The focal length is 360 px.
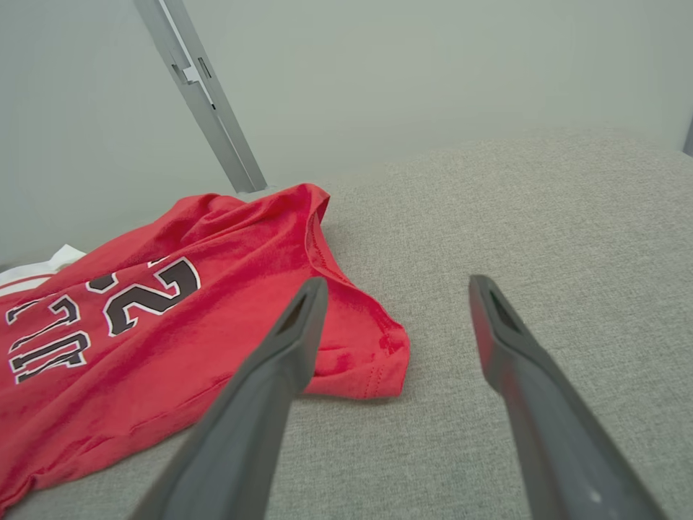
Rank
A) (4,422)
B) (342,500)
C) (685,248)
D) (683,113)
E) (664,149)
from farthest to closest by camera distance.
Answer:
1. (683,113)
2. (664,149)
3. (4,422)
4. (685,248)
5. (342,500)

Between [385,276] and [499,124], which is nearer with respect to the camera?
[385,276]

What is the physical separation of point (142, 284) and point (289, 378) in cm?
26.7

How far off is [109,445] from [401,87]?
0.672m

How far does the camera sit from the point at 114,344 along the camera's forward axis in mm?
268

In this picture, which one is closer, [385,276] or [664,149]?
[385,276]

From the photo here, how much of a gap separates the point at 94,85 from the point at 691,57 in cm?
113.3

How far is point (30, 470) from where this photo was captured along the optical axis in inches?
8.58

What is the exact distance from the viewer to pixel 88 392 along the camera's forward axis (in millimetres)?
236

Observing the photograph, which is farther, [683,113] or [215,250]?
[683,113]

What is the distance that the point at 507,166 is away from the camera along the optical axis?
1.142ft

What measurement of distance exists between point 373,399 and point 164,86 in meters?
0.726

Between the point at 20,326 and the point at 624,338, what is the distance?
44.6 cm

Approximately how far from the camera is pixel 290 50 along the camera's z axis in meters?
0.641

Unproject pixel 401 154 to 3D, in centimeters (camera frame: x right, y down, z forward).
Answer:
(11.9, -22.5, 75.0)

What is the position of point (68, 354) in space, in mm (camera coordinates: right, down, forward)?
(-214, 73, 293)

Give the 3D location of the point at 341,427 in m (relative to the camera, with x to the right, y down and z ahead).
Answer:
(-0.002, 0.091, 0.196)

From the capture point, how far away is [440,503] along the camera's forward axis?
15.8 centimetres

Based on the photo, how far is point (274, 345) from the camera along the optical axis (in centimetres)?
8.3

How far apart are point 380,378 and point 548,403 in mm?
128

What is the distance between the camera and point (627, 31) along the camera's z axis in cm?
57.9

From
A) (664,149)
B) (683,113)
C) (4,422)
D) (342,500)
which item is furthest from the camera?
(683,113)

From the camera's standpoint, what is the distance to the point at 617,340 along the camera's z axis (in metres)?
0.182
